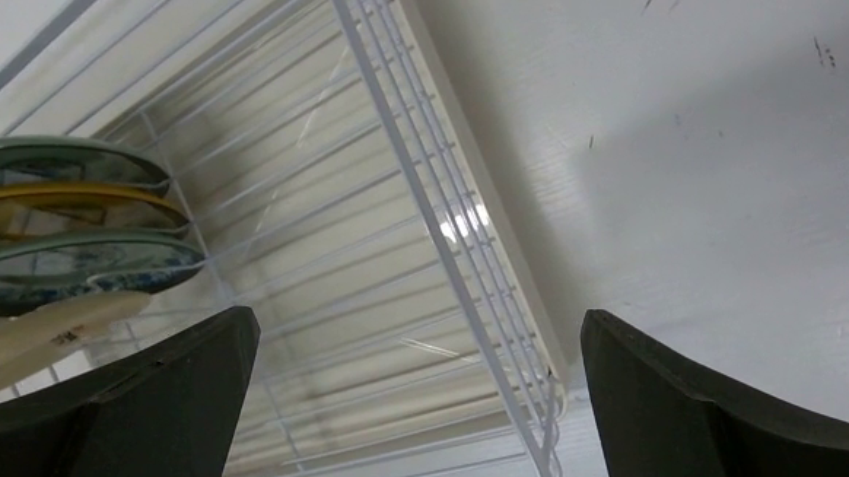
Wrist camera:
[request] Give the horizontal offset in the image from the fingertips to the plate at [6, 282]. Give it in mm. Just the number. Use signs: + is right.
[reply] -252
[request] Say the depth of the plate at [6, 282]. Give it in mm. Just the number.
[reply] 336
